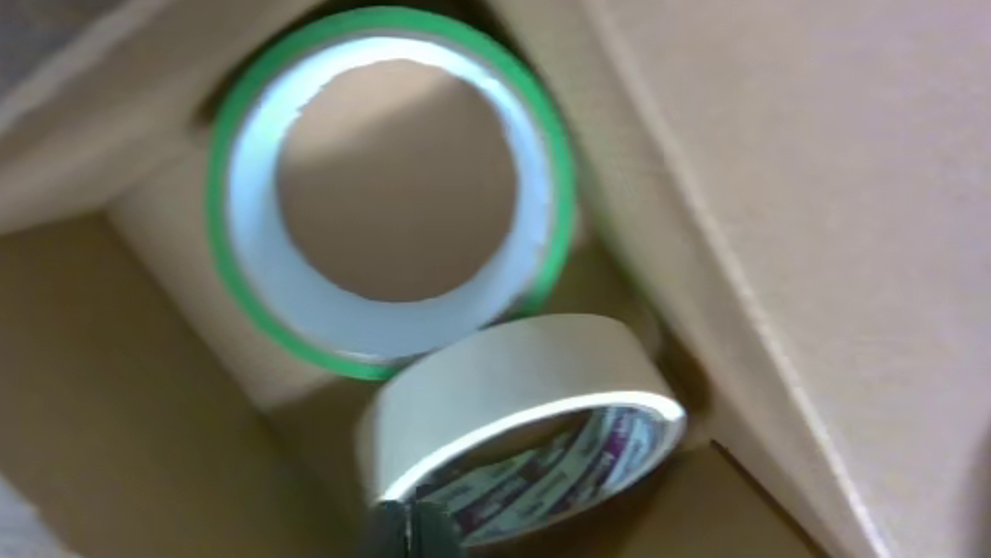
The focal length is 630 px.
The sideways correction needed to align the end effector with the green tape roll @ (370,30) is 1.0 cm left.
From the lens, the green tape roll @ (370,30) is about 15.1 cm away.
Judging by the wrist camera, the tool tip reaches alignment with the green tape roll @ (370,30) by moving up.
